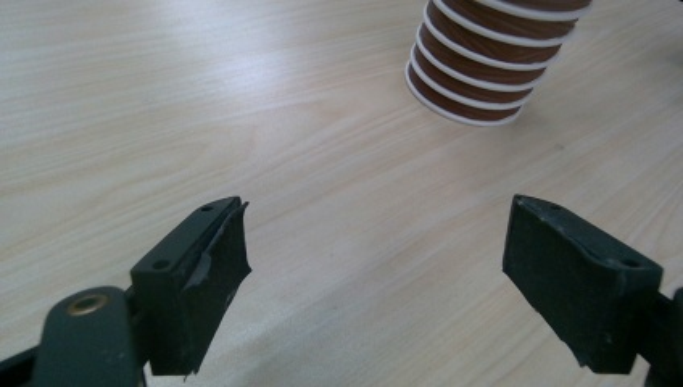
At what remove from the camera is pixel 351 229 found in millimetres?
171

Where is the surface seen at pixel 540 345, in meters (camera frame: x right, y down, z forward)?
(0.085, 0.065, 0.149)

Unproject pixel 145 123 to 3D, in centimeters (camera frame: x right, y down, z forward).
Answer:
(-11.0, -4.0, 19.5)

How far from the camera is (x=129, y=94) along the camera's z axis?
0.207m

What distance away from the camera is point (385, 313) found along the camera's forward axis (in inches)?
5.86

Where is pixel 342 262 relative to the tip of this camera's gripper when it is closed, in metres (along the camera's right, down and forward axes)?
(-0.009, 0.024, 0.047)

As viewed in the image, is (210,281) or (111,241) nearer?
(210,281)

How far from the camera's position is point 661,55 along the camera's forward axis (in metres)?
0.331

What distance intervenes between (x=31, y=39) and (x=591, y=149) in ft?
1.235

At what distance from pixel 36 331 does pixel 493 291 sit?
0.186 m

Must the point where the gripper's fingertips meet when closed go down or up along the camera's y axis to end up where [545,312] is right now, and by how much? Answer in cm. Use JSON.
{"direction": "down", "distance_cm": 2.1}

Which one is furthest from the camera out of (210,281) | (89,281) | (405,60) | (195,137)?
(405,60)

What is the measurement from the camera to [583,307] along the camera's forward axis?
7.0cm

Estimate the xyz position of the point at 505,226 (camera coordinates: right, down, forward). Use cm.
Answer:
(8.7, 1.7, 18.5)

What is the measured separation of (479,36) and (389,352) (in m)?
0.169

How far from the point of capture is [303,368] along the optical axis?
5.21 inches

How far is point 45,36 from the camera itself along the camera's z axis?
230 mm

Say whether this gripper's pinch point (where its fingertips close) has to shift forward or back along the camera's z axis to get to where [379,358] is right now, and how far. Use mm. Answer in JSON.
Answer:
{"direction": "forward", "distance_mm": 24}

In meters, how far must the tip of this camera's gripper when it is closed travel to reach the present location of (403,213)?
0.071

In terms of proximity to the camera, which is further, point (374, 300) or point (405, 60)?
point (405, 60)

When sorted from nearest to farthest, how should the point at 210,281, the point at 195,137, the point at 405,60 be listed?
1. the point at 210,281
2. the point at 195,137
3. the point at 405,60

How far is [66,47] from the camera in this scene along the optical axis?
22.6cm

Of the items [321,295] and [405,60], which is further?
[405,60]

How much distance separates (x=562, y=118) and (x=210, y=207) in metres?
0.256

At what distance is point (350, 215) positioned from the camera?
17.6 centimetres

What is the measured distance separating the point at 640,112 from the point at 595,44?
99 mm

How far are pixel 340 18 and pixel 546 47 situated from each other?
166 millimetres
